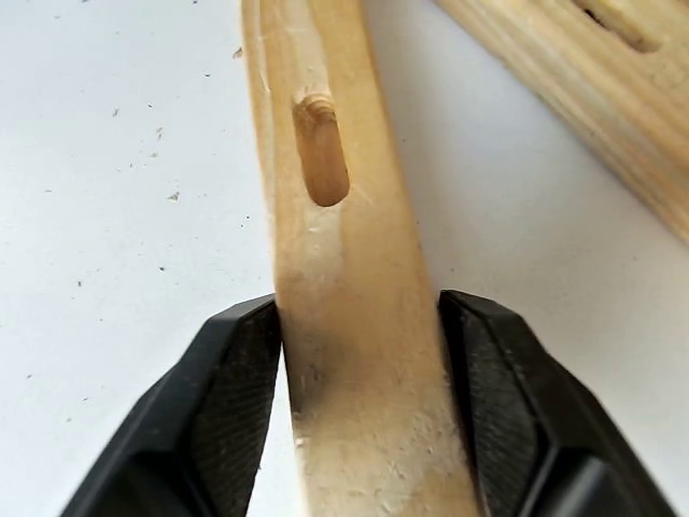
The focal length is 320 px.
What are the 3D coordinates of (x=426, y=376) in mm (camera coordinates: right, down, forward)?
(17, 23, 76)

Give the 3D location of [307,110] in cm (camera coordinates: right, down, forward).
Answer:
(-1.4, -5.2, 10.1)

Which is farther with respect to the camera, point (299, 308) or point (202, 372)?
point (299, 308)

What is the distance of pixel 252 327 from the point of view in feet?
0.237

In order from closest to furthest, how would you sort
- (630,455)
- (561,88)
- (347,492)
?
(630,455) < (347,492) < (561,88)

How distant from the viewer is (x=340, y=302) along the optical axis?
82 millimetres

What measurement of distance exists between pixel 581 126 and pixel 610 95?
0.015 metres

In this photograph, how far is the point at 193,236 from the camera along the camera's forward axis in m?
0.124

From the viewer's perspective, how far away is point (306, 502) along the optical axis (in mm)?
75

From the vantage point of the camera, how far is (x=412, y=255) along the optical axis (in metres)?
0.084

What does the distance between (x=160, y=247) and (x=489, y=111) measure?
135mm

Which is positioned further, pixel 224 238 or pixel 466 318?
pixel 224 238

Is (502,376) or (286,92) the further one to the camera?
(286,92)

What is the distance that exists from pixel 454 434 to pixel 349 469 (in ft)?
0.082

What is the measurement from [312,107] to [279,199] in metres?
0.033

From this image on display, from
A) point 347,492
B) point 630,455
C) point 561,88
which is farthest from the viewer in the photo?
point 561,88

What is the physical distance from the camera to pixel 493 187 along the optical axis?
0.116 meters

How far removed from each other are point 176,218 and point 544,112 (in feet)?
0.476

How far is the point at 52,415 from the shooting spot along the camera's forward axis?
0.380 feet

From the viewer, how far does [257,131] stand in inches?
3.89

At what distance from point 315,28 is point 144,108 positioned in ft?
0.272

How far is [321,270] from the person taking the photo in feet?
0.278

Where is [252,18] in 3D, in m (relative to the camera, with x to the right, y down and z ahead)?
(-0.035, -0.090, 0.113)
